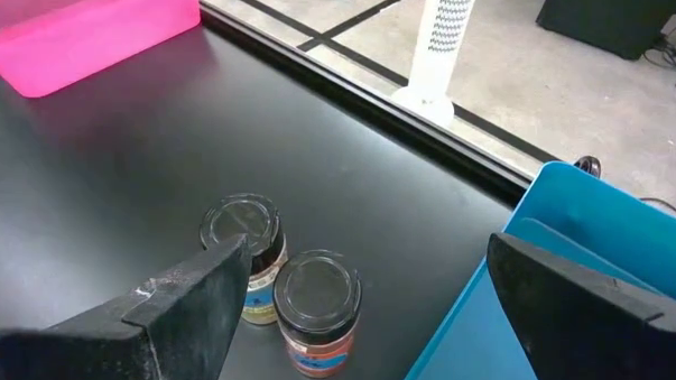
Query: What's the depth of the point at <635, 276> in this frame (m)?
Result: About 0.298 metres from the camera.
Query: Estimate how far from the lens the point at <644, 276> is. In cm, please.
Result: Depth: 29.3 centimetres.
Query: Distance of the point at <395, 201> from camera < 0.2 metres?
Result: no
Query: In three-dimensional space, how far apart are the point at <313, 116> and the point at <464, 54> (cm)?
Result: roughly 188.9 centimetres
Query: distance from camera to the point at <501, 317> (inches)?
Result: 10.8 inches from the camera.
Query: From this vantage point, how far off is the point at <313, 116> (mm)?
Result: The point at <313, 116> sits about 407 millimetres away.
